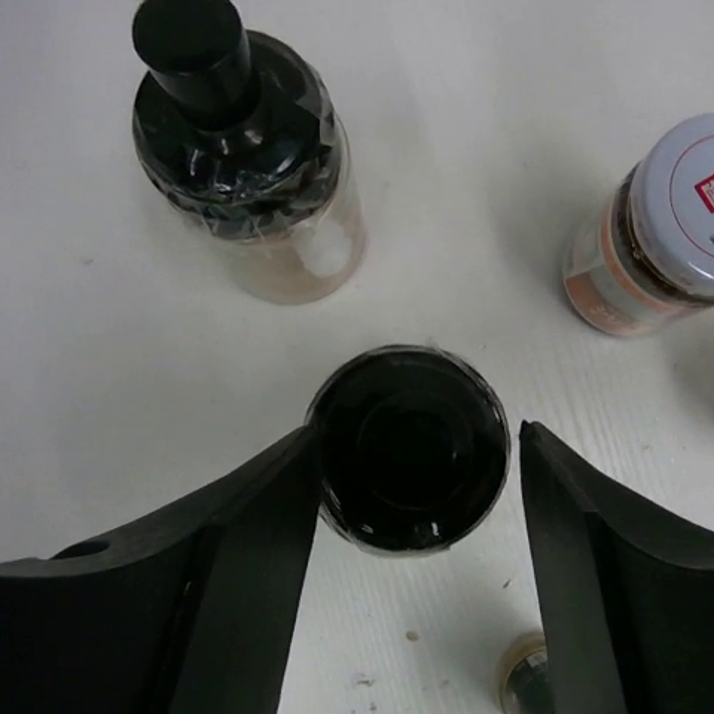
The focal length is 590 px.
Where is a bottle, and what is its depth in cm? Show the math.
Position in the image: (241, 145)
Endpoints: (171, 204), (319, 78)
Size in pixels = √((319 - 171)² + (204 - 78)²) = 194 px
True size ≈ 5.7 cm
Depth = focal length · true size / size in pixels = 590 · 5.7 / 194 = 17.3 cm
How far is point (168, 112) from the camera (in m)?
0.16
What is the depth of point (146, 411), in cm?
25.6
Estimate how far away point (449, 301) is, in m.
0.27
